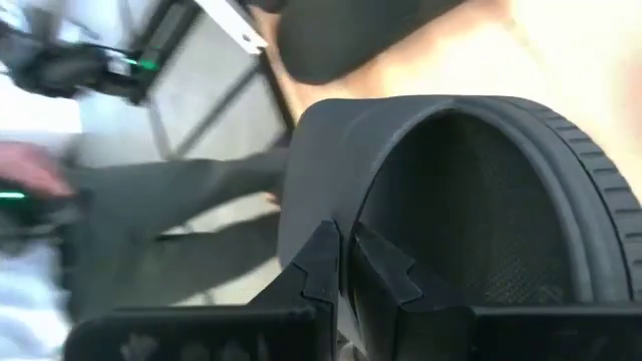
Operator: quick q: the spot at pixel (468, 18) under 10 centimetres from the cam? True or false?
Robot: False
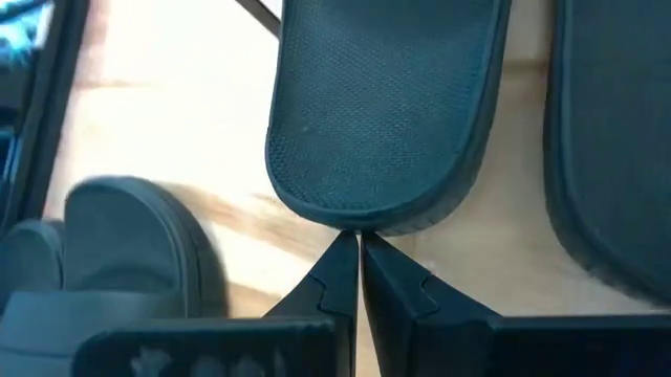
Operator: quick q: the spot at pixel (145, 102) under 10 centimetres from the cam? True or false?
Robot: False
